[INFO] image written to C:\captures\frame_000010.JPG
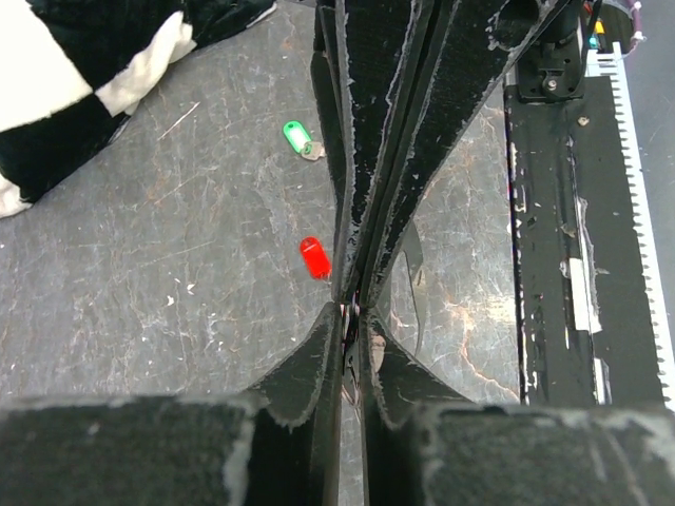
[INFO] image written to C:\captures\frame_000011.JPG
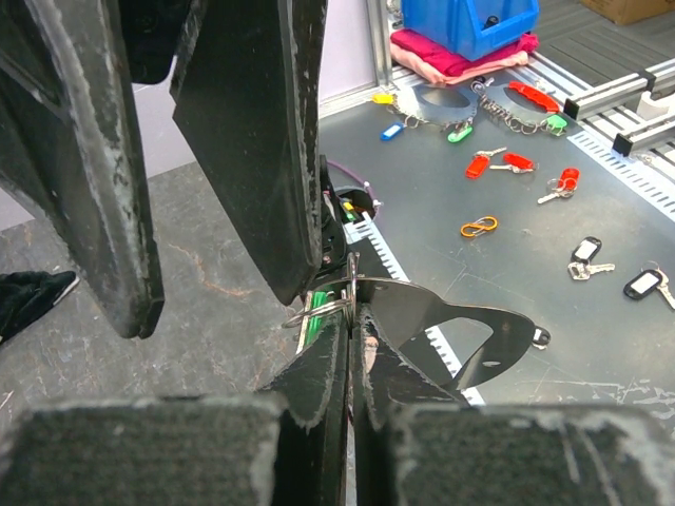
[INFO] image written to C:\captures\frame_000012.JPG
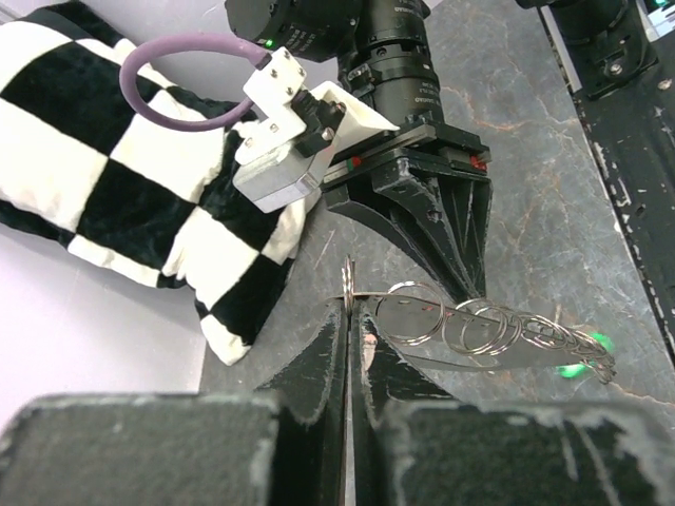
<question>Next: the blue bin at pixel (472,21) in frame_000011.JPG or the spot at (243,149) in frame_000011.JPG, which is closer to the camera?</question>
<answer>the spot at (243,149) in frame_000011.JPG</answer>
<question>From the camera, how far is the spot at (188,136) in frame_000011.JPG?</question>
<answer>125mm</answer>
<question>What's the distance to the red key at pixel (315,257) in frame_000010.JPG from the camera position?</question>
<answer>469mm</answer>
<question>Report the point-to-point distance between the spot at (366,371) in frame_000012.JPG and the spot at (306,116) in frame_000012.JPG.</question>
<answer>137mm</answer>
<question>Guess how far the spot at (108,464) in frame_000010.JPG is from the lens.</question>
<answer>31mm</answer>
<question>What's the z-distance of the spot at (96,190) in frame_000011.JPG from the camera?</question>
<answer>70mm</answer>
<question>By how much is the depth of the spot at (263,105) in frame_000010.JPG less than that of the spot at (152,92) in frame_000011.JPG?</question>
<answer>208mm</answer>
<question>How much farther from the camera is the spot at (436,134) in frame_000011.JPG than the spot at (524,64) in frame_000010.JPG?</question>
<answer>248mm</answer>
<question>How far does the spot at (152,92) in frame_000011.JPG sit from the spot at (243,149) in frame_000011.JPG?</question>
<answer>756mm</answer>
